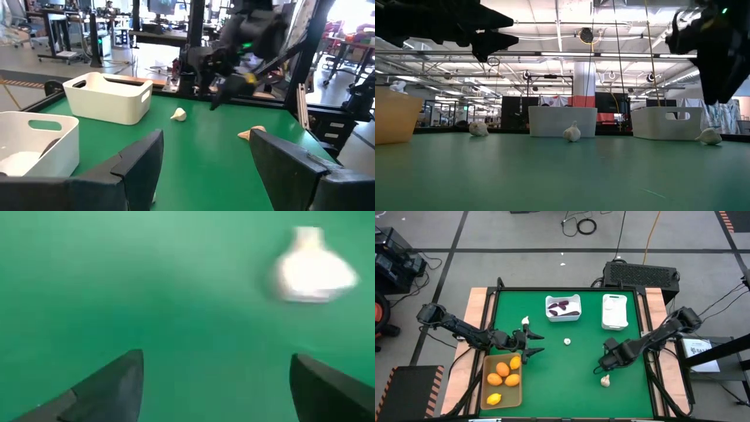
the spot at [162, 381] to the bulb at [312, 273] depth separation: 2.3 cm
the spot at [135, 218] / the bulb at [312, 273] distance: 9.6 cm
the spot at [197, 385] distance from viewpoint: 18.2 cm
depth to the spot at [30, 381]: 17.1 cm
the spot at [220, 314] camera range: 17.7 cm
